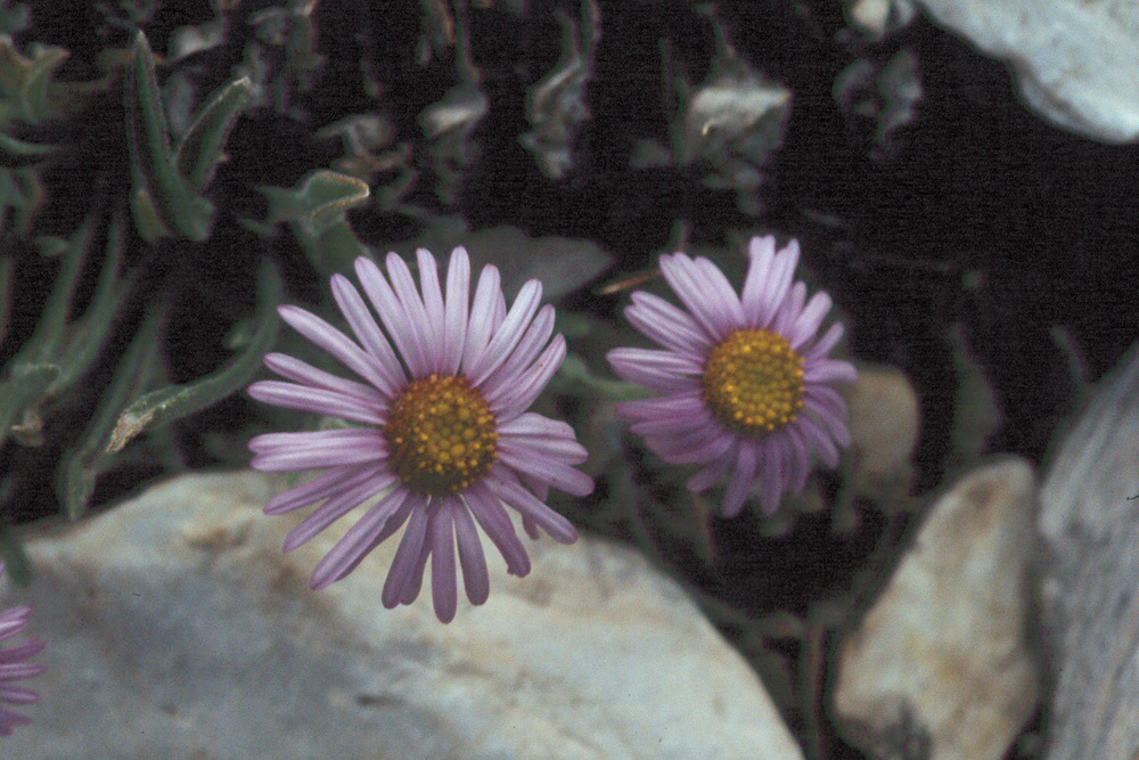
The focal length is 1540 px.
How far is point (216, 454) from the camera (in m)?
0.172
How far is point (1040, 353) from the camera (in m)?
0.185
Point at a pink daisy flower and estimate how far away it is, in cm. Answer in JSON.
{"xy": [424, 426], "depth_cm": 13.6}
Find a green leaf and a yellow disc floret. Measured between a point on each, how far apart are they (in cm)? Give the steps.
Green leaf: at (106, 418), depth ≈ 15.3 cm
Yellow disc floret: at (440, 435), depth ≈ 13.6 cm
Difference in the image plane ≈ 3.5 cm
Depth difference = 15.3 - 13.6 = 1.7 cm
Straight-line distance = sqrt(difference in the image plane^2 + depth difference^2) = sqrt(3.5^2 + 1.7^2) = 3.9 cm
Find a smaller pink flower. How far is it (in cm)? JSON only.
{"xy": [737, 375], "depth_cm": 14.8}
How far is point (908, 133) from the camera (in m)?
0.170
